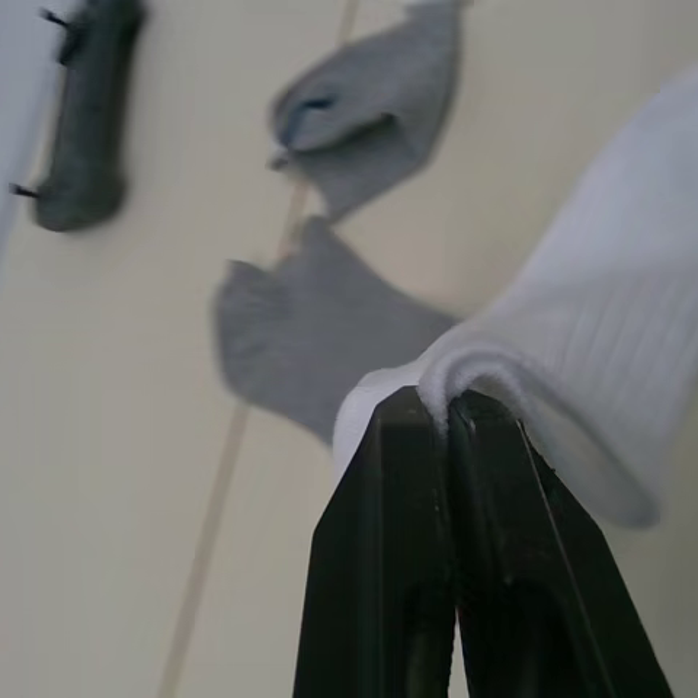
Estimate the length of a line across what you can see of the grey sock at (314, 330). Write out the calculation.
Physical span ≈ 9.0 cm
Edge pixels: (258, 405), (364, 265)
Span in the image = √((364 − 258)² + (405 − 265)²) = 176 px
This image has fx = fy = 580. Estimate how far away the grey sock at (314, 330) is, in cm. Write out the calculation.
Distance = focal length × physical span ÷ span in the image = 580 × 9.0 ÷ 176 = 29.7 cm
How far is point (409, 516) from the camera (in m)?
0.063
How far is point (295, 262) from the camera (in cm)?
29.6
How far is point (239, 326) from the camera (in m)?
0.306
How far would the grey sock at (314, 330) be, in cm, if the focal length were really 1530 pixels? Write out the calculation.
Distance = focal length × physical span ÷ span in the image = 1530 × 9.0 ÷ 176 = 78.2 cm
